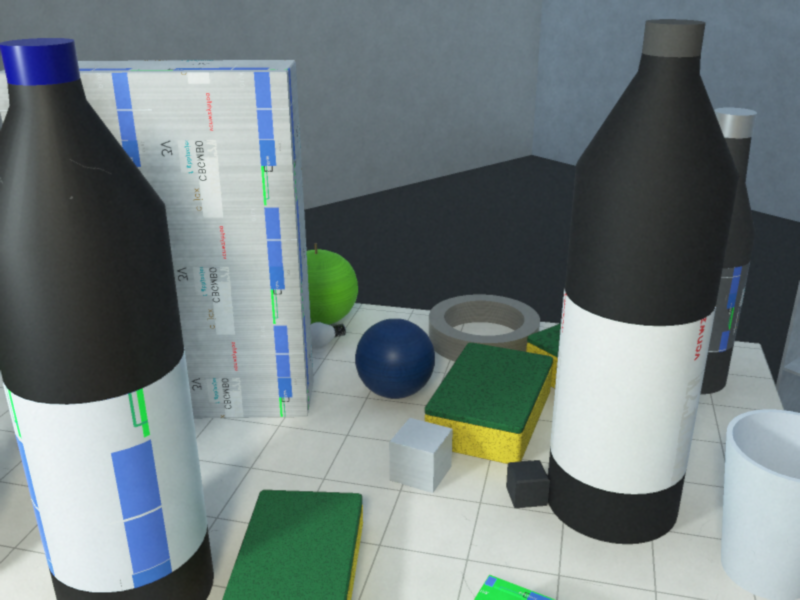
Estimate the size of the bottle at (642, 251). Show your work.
Physical size ≈ 31.3 cm
Edges: (592, 538), (684, 20)
Apparent size = √((684 − 592)² + (538 − 20)²) = 526 px
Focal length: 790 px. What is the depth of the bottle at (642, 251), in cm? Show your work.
Distance from the camera = focal length × physical size / apparent size = 790 × 31.3 / 526 = 47.0 cm
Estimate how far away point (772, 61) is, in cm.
335.7
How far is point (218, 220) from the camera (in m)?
0.57
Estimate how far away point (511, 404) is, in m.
0.59
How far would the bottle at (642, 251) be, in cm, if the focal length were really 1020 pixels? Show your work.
Distance from the camera = focal length × physical size / apparent size = 1020 × 31.3 / 526 = 60.7 cm
